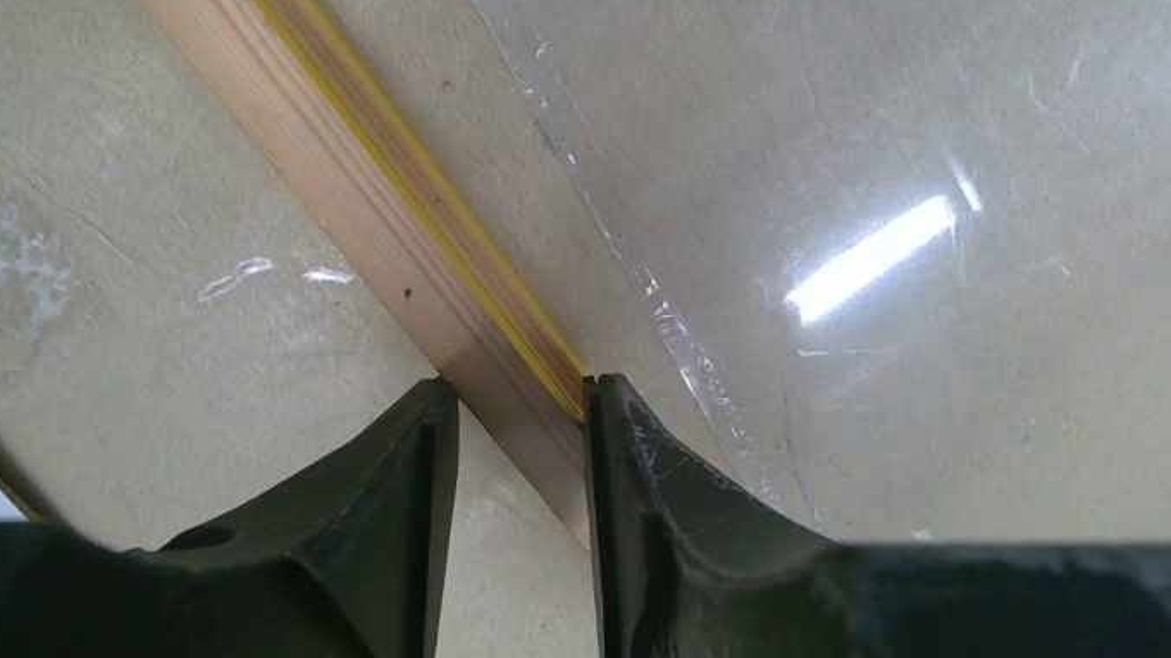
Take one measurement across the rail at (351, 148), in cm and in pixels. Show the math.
Actual size ≈ 2.4 cm
Edge pixels: (298, 192), (397, 112)
Size in the image = sqrt((397 - 298)^2 + (192 - 112)^2) = 127 px
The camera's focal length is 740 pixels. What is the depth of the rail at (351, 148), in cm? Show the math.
Depth = focal length * actual size / size in the image = 740 * 2.4 / 127 = 14.0 cm
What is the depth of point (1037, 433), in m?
0.177
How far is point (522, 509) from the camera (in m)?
0.171
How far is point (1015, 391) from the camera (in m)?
0.173
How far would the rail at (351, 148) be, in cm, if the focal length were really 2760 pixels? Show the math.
Depth = focal length * actual size / size in the image = 2760 * 2.4 / 127 = 52.2 cm
